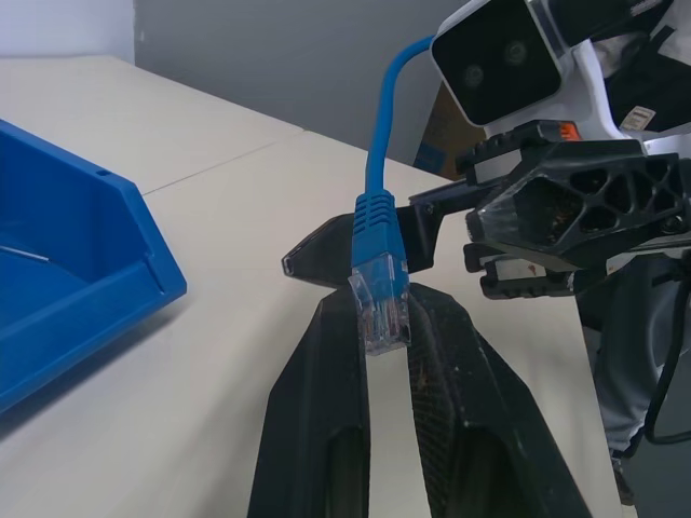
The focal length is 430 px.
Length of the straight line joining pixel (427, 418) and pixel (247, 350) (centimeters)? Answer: 18.7 cm
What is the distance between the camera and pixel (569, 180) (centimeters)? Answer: 10.2 cm
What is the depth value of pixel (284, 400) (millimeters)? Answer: 64 mm
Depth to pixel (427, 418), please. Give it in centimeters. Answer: 7.1 cm
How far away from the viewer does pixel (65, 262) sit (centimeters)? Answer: 24.8 cm
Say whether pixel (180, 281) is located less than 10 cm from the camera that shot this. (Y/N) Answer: N
